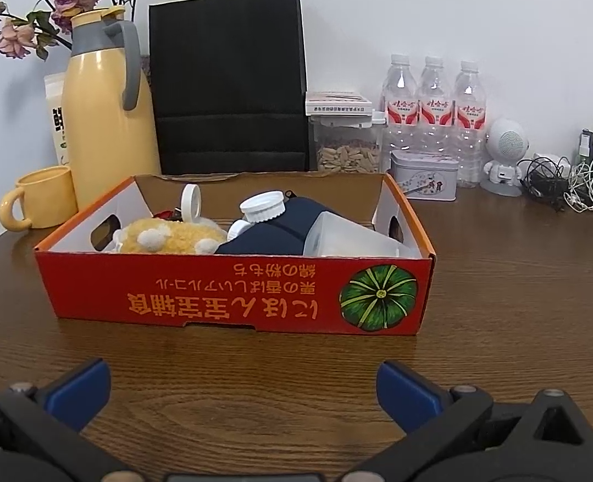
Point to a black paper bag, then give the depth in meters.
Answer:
(228, 83), 0.603 meters

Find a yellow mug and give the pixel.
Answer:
[41, 199]

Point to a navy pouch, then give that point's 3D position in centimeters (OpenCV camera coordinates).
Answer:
[283, 226], at (-1.1, -1.2, 35.6)

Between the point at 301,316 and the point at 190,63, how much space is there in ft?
1.575

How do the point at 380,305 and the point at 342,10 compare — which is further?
the point at 342,10

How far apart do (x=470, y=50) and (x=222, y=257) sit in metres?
0.621

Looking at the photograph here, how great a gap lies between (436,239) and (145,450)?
15.76 inches

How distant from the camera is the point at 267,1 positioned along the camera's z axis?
21.18 inches

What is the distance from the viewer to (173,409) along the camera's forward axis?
240 millimetres

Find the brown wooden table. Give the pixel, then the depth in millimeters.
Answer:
(519, 309), 342 millimeters

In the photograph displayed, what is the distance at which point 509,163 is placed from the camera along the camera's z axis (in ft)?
2.147

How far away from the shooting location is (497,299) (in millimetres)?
359

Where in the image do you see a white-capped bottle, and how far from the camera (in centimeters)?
[264,208], 35.8 centimeters

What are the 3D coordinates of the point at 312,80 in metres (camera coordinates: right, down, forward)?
(0.035, -0.286, 0.691)

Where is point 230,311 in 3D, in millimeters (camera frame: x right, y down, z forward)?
(-51, 54, 308)

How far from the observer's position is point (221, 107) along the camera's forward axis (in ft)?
2.029

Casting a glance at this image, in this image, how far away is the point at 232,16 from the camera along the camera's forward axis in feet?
1.840

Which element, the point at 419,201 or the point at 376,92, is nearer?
the point at 419,201

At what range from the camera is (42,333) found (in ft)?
1.003

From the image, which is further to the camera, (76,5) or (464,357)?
(76,5)

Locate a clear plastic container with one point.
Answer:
(354, 241)

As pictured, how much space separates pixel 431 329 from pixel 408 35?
543 mm

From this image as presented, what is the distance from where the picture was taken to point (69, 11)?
0.470 metres
